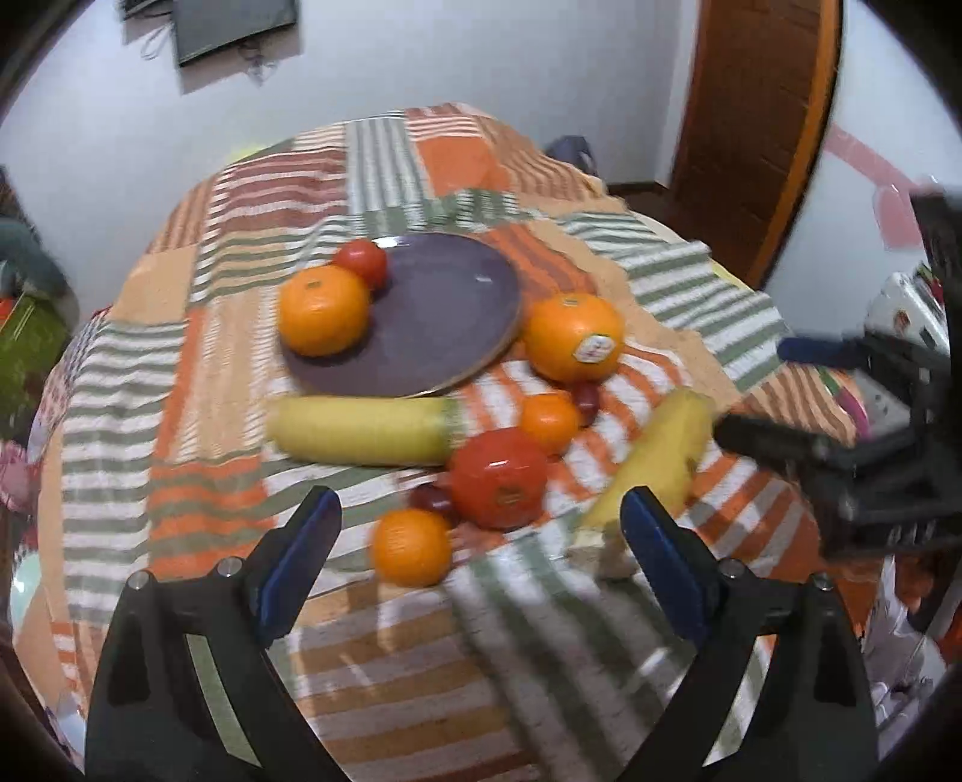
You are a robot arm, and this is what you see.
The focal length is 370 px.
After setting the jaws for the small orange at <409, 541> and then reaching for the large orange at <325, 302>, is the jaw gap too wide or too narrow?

too narrow

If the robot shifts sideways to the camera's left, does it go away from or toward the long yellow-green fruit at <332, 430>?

toward

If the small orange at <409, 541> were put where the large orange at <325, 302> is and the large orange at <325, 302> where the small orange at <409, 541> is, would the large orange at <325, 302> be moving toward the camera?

yes

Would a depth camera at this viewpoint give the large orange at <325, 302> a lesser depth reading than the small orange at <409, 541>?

no

